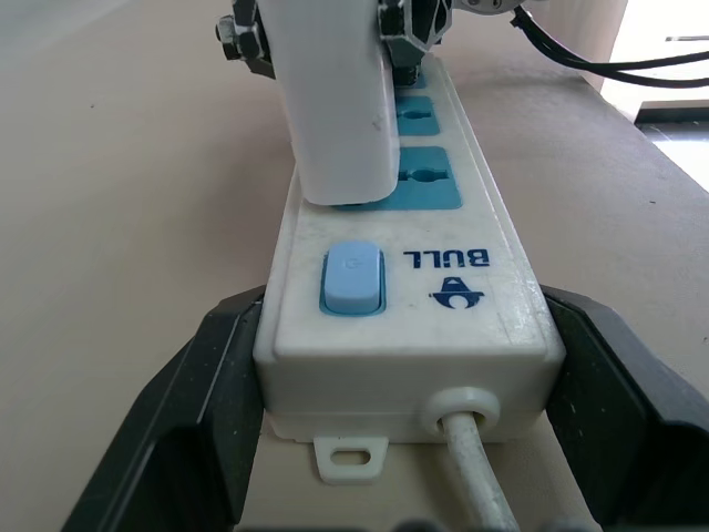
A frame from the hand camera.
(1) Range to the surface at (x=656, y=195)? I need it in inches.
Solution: 6.5
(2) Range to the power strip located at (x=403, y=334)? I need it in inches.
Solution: 3.2
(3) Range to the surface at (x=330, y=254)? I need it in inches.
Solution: 3.7
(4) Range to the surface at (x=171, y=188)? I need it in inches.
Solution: 7.3
